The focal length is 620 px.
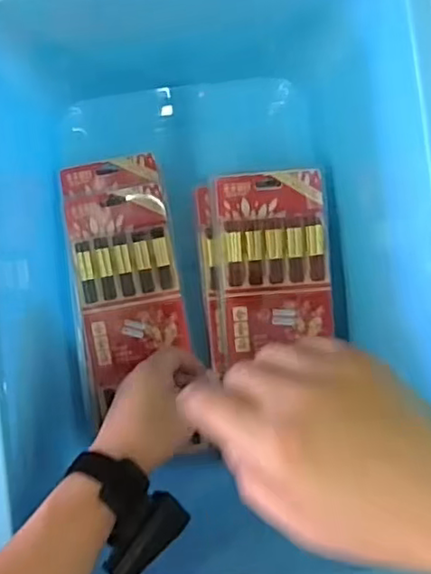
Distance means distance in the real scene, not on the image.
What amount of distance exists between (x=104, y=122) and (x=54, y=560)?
47.3 centimetres

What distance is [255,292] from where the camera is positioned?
2.155 feet

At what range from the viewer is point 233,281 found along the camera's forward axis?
65.7 cm

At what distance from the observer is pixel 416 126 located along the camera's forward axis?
483 mm

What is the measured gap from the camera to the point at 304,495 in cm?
29.9

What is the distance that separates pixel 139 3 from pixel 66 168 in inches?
8.64

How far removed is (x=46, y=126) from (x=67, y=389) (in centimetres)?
28.8

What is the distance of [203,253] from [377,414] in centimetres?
41.8

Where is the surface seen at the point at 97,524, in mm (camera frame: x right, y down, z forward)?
(-81, 158, 419)

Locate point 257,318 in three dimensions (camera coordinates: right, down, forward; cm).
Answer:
(4.1, 3.1, 65.7)

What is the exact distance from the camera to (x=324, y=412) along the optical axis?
11.67 inches

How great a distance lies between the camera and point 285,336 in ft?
2.151

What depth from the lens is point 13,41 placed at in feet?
1.590

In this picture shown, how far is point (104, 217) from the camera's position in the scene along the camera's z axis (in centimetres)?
66.7

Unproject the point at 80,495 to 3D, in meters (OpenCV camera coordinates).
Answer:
(-0.093, 0.140, 0.420)

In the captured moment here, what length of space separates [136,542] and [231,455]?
0.186 m

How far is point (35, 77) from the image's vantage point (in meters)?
0.548

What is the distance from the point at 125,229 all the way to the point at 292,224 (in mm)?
178
